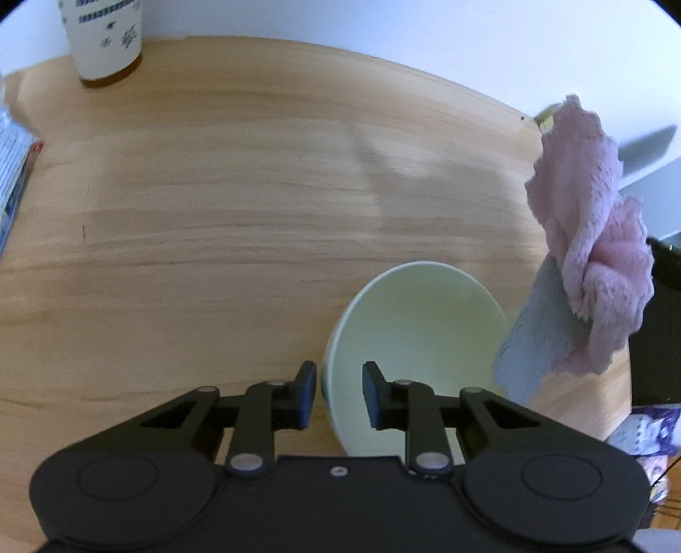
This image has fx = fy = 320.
Compute the depth of the point at <264, 54> in camera coordinates.
=> 8.9 inches.
What's the camera's distance to the pale green bowl @ <408, 335>?
=> 6.9 inches.
Need depth of the wooden table @ <212, 212> from the camera.
=> 7.2 inches.
Please tell me the depth of the point at <242, 368> as seen from the camera.
=> 6.6 inches.
